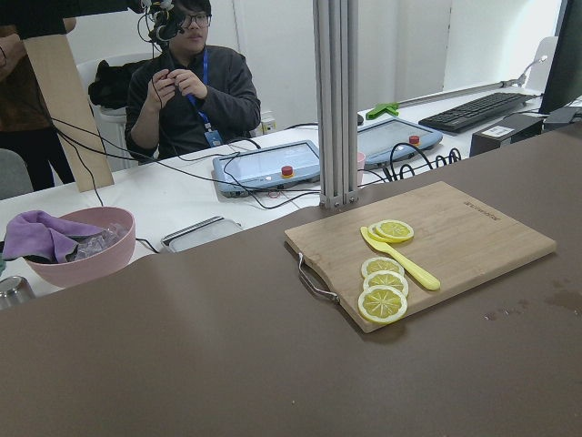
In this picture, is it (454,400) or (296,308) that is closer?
(454,400)

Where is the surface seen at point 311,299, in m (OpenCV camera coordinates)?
(0.027, 0.106, 0.571)

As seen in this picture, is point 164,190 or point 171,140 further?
point 171,140

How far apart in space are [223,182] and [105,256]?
1.345 feet

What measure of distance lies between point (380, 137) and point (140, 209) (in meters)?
0.707

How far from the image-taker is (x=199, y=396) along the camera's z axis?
0.454 m

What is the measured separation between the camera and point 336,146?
70.3 centimetres

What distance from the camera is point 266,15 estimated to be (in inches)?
97.67

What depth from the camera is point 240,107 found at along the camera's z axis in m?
1.425

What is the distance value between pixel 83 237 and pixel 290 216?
396 mm

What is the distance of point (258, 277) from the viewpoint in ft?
2.034

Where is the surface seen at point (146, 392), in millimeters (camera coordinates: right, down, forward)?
(-159, 189, 464)

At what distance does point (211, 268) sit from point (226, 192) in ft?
1.428

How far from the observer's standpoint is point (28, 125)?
4.602 feet

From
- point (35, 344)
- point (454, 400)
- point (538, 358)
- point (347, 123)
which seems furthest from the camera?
point (347, 123)

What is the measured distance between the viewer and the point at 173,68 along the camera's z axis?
140.0 centimetres

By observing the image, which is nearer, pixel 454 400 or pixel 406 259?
pixel 454 400

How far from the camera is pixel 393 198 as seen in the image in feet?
2.458

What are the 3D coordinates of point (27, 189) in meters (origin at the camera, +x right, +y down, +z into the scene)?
(-0.749, -0.088, 1.198)

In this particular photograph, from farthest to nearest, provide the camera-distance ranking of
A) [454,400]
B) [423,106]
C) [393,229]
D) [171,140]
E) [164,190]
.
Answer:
[423,106] → [171,140] → [164,190] → [393,229] → [454,400]

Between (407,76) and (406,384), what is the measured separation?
8.158ft

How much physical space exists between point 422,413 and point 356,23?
52.6 cm

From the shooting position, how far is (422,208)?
28.04 inches
